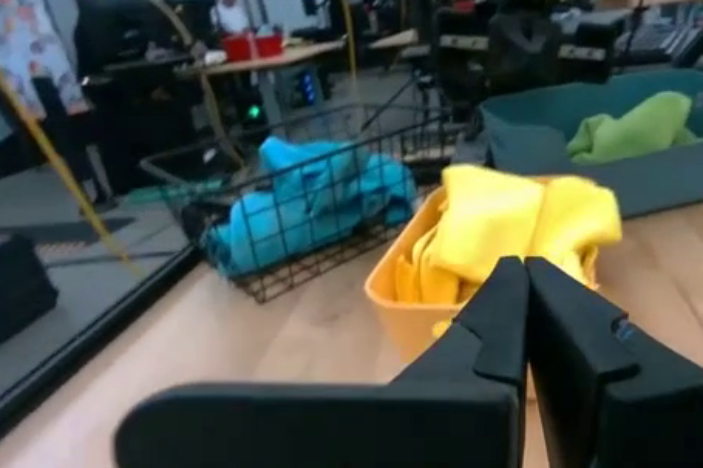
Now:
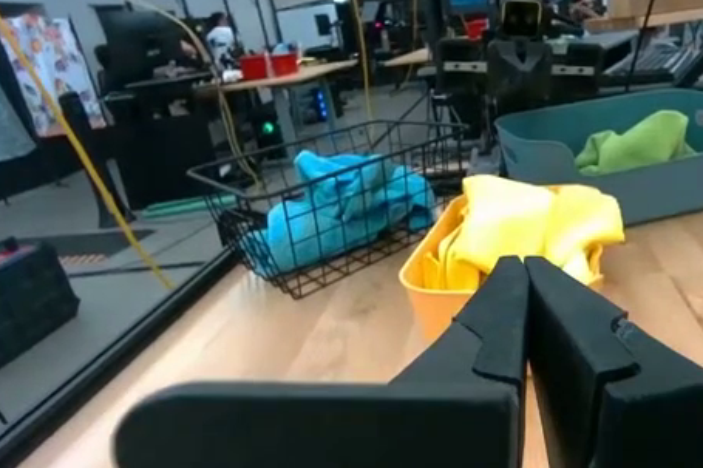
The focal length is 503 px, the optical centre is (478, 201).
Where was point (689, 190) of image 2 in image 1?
[691, 180]
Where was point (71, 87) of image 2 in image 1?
[49, 69]
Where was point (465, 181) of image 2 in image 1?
[446, 172]
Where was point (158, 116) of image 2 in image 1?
[138, 100]
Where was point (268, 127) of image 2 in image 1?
[253, 111]
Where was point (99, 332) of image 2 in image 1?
[80, 324]
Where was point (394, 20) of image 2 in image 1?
[383, 0]
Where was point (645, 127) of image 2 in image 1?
[643, 111]
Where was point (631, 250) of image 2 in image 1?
[628, 247]
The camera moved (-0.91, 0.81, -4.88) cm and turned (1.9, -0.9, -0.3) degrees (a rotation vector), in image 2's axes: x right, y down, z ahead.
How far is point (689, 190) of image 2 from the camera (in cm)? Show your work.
In image 1: (691, 180)
Lens distortion: small
With the camera's turn undone = (691, 180) rotated by (-1.9, 0.9, 0.3) degrees = (700, 198)
Shift in x = 700 - 689 = 11 px
Pixels from centre = 700 - 478 = 222 px
Depth = (focal length * move right - pixels from centre * move ahead) / shift = (503 * (-0.91) - 222 * (-4.88)) / 11 = (-457.73 - (-1083.36)) / 11 = 625.63 / 11 = 56.9 cm
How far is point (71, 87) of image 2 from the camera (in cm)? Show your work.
In image 1: (49, 69)
Lens distortion: small
With the camera's turn undone = (49, 69) rotated by (-1.9, 0.9, 0.3) degrees = (66, 86)
Shift in x = 66 - 71 = -5 px, too small to triangulate
Depth ≈ 416.6 cm
